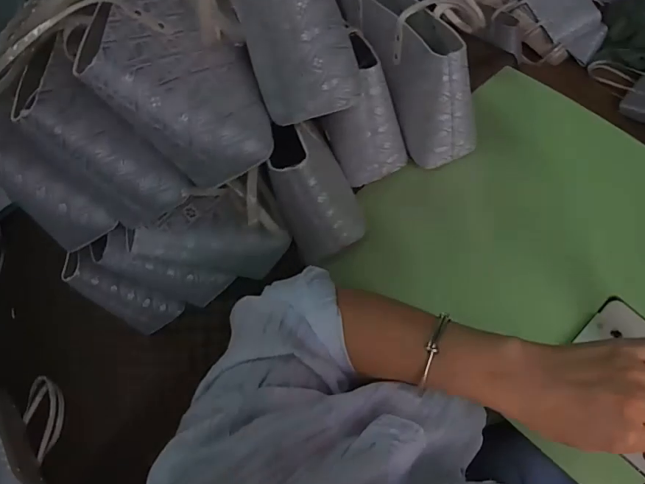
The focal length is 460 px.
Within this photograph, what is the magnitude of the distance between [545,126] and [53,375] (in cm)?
180.2

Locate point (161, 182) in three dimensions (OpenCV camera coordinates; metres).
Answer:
(-0.209, -0.077, 0.553)

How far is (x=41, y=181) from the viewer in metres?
0.49

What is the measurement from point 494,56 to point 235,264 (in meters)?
0.69

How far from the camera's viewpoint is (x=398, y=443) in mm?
265

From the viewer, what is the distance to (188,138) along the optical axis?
0.47 meters

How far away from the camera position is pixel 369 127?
2.281ft

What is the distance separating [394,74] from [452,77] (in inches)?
5.57

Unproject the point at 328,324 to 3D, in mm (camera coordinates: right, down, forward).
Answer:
(4, 63, 347)

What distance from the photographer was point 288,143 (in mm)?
568

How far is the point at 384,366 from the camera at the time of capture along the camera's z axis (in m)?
0.32

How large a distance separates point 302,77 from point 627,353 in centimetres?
42.9

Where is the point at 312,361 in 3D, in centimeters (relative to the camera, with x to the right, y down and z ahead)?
(-0.9, 8.4, 31.4)

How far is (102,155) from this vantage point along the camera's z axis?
0.47m

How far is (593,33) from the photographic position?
1.58 metres

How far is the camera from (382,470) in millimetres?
245
